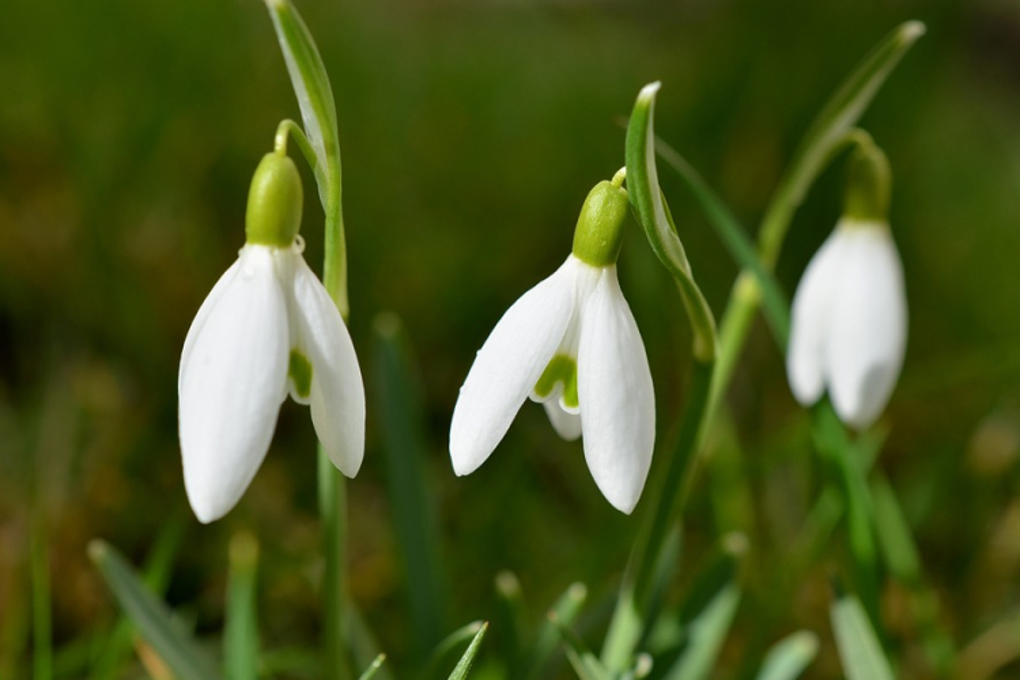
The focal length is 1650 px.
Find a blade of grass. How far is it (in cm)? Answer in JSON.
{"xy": [408, 476], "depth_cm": 16.9}
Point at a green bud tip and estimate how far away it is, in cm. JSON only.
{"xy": [274, 203], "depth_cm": 11.9}
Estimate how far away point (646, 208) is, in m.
0.119
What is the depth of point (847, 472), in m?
0.147
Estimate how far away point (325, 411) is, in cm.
11.9
